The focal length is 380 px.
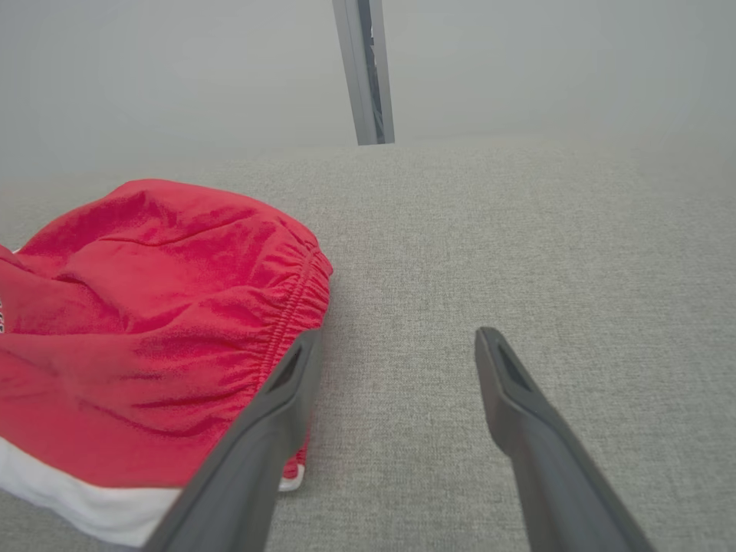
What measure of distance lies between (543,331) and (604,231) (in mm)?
99

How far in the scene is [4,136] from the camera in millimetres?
771

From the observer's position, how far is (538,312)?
18.8 centimetres

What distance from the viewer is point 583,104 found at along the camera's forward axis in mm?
621

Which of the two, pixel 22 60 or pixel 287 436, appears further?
pixel 22 60

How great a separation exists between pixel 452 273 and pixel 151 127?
73.0 centimetres

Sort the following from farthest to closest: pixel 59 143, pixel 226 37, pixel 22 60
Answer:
pixel 59 143
pixel 22 60
pixel 226 37

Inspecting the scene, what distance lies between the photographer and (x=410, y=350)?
0.590 ft

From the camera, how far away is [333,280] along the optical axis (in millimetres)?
225

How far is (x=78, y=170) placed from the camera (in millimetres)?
804

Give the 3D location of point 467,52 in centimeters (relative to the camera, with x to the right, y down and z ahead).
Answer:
(15.3, -34.5, 60.1)

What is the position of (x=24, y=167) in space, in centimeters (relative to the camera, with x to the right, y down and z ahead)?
(-70.1, -22.1, 81.4)

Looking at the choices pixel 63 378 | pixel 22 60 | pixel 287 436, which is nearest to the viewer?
pixel 287 436

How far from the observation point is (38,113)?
73.6 cm

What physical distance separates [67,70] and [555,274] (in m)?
0.848

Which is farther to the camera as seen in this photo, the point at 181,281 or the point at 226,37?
the point at 226,37

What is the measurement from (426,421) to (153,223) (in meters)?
0.177

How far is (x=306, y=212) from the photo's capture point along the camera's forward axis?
29.0 cm

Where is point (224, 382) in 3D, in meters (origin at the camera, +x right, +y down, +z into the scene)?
(-0.047, 0.035, 0.125)

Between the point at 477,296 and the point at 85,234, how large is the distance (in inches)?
9.47

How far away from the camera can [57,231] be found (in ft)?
0.830

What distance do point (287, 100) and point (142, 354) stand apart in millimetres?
639

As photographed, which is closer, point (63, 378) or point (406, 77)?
point (63, 378)
